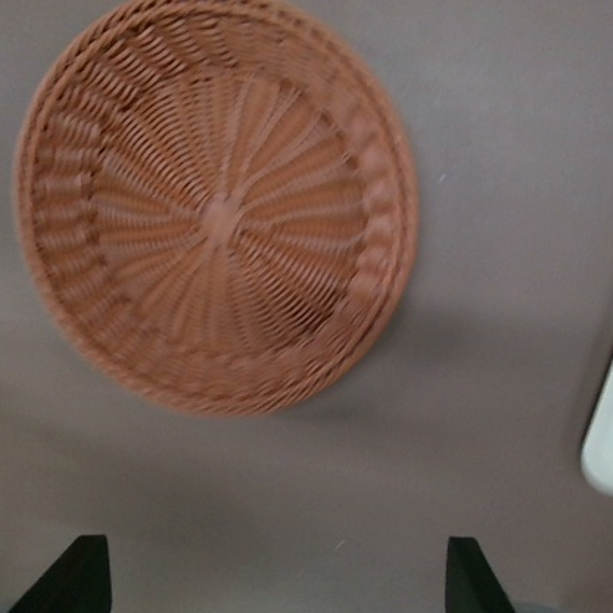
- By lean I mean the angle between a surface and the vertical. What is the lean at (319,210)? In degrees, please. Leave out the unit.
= 88
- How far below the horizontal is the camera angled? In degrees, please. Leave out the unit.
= 75
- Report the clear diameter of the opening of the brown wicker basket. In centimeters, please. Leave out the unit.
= 27
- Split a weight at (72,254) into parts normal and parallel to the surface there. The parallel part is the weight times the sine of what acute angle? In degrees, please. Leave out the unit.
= 55
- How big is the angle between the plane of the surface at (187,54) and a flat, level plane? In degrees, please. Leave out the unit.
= 59
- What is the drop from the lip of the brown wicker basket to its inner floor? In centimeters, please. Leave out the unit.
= 5
